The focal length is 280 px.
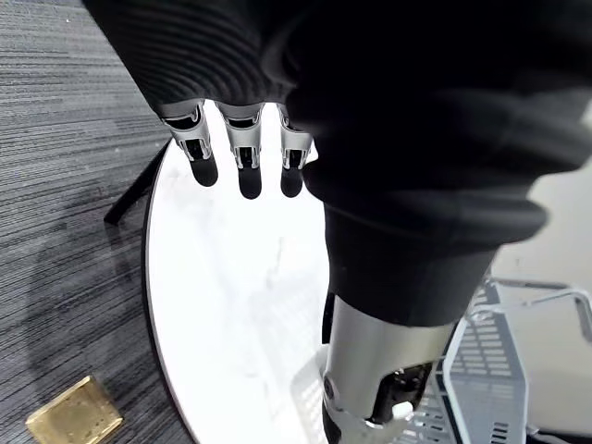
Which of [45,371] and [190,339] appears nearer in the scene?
[190,339]

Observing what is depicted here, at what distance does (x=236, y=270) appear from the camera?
0.962ft

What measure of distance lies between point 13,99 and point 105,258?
1.137 ft

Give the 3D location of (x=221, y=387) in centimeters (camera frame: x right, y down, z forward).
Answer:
(-7.4, 14.1, 25.2)

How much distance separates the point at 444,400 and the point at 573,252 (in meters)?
0.576

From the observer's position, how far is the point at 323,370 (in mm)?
351

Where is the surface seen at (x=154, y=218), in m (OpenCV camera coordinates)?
(-0.136, -0.011, 0.254)

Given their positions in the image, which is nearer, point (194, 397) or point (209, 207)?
point (194, 397)

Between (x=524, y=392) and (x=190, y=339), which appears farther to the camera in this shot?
(x=524, y=392)

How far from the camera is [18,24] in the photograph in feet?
1.820

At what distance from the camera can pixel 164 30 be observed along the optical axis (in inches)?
2.54

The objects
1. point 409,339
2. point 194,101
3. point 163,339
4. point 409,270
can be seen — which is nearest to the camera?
point 409,270

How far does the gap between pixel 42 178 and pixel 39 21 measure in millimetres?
358

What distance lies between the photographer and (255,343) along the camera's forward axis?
28.7cm

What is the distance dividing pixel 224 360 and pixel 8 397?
0.434m

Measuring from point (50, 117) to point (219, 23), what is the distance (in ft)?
2.367

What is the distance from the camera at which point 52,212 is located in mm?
527

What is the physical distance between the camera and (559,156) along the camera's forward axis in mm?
63

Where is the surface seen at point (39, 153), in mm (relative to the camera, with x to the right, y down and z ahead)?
(-507, -149, 535)

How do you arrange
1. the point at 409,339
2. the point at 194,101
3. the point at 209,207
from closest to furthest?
the point at 409,339
the point at 194,101
the point at 209,207

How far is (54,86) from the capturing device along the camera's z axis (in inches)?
22.68

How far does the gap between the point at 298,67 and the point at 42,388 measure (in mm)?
641

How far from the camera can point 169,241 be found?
0.257m
